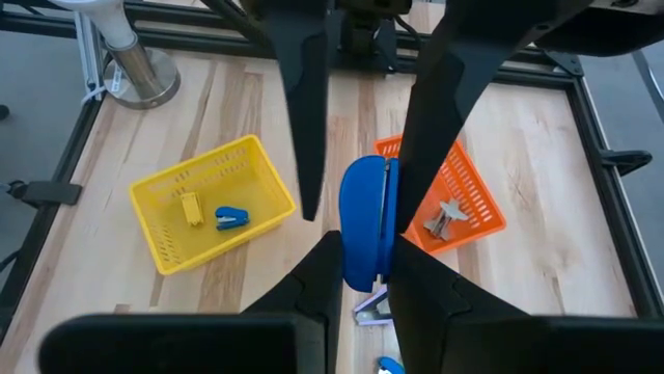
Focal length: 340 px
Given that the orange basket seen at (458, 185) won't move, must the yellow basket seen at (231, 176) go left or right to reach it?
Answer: Right.
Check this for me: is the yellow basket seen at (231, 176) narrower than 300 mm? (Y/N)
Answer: Y.
